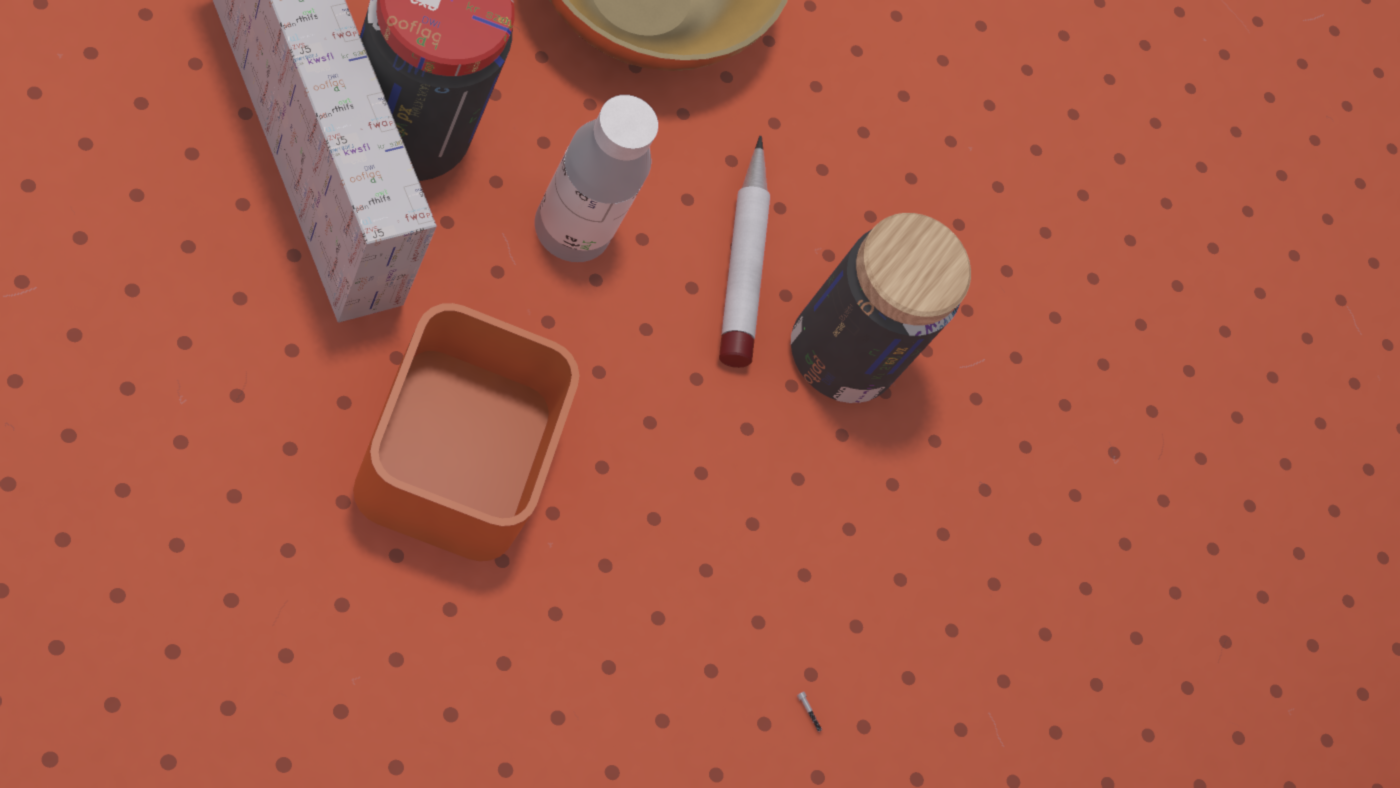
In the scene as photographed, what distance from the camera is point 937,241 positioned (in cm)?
122.6

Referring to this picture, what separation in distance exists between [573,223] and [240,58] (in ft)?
0.654

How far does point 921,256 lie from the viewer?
48.03 inches

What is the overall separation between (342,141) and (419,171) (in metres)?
0.098

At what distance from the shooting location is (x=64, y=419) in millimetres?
1182

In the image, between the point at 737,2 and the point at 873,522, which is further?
the point at 737,2

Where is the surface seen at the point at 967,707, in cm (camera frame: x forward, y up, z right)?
(126.1, -16.5, 14.1)

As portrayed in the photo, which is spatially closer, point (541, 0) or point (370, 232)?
point (370, 232)

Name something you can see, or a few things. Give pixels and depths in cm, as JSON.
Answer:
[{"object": "bin", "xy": [466, 433], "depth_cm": 123.7}, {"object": "jar", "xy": [881, 307], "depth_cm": 121.3}]

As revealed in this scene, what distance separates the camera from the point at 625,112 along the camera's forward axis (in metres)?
1.201

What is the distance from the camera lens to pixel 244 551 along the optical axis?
3.879 feet

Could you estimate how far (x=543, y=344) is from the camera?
1.211m

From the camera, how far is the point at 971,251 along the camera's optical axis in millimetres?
1372

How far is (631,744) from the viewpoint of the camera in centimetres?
120.1

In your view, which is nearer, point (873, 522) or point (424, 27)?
point (424, 27)

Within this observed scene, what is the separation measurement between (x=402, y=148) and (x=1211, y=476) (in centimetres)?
50.0

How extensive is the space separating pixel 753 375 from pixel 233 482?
0.287m

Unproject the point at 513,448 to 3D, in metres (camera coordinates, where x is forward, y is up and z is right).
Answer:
(1.241, -0.028, -0.096)
